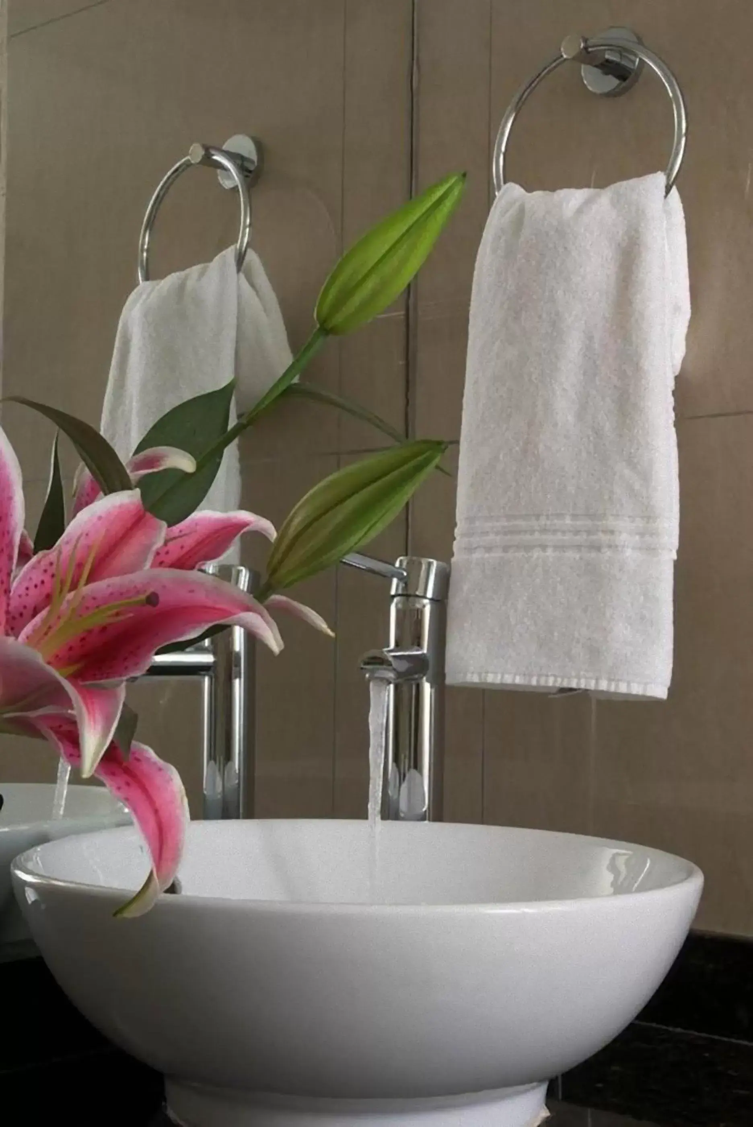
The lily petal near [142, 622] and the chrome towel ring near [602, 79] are 3 ft apart.
